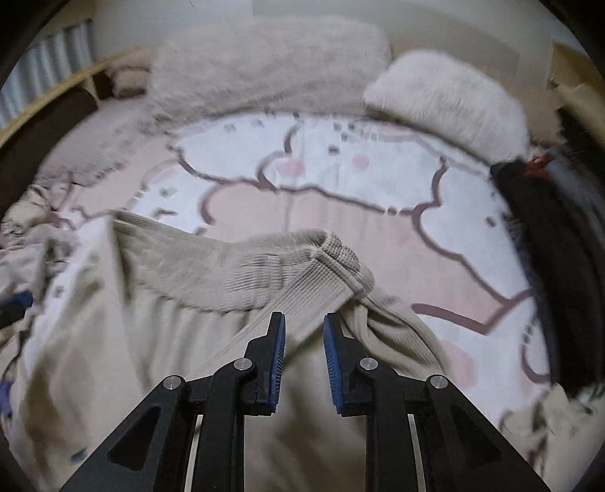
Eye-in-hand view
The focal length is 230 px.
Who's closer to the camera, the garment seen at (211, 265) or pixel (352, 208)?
the garment seen at (211, 265)
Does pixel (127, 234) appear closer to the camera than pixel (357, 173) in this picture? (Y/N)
Y
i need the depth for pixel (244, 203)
27.0cm
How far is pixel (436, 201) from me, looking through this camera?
26.7cm
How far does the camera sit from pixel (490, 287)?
19.3cm
